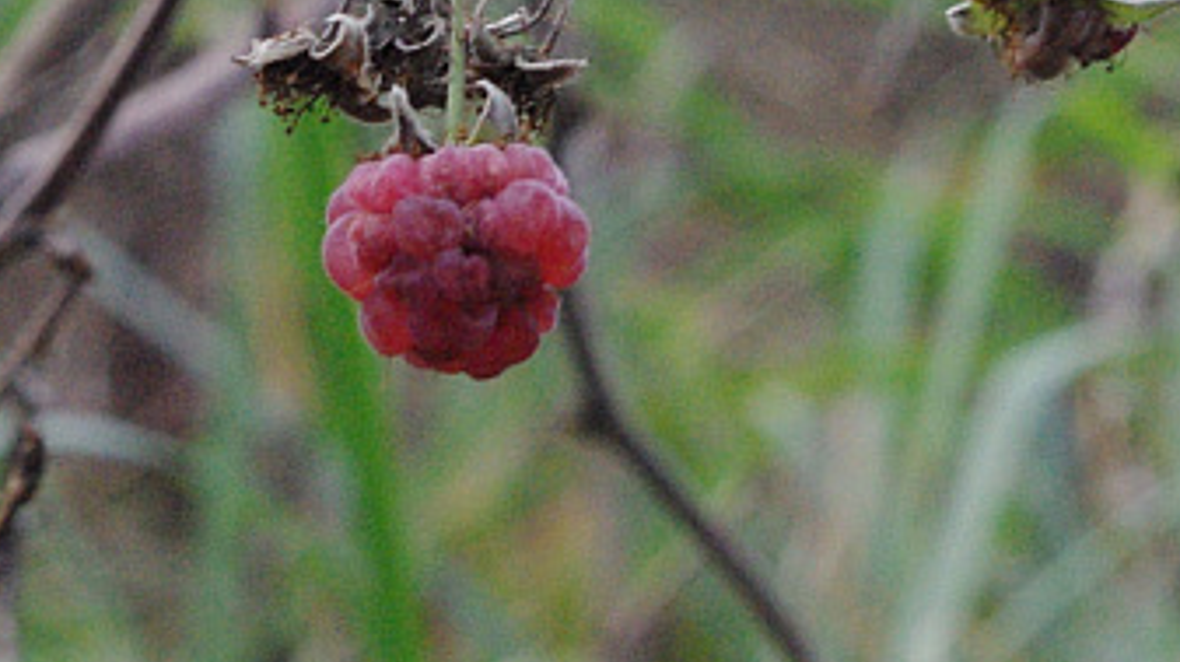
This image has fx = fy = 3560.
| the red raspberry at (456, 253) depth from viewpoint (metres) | 0.210 |
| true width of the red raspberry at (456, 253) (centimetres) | 1.6 |
